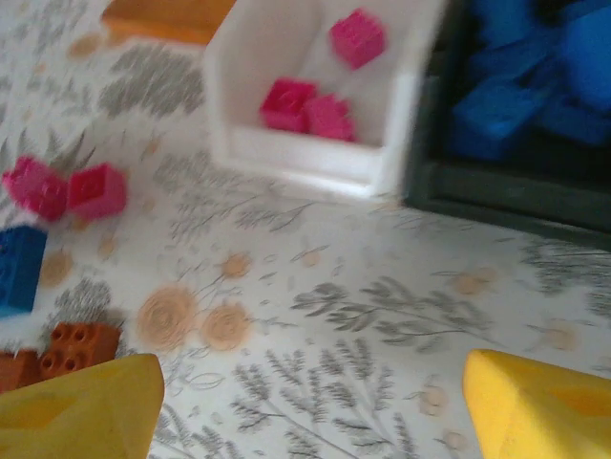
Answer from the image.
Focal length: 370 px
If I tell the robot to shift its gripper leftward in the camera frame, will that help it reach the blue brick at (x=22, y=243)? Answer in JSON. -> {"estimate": "yes"}
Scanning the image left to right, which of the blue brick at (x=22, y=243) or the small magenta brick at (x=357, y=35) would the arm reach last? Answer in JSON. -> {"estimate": "the small magenta brick"}
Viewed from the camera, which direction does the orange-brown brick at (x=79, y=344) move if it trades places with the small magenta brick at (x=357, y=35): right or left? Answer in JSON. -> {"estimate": "right"}
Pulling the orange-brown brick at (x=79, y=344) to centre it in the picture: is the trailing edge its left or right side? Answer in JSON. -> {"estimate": "left"}
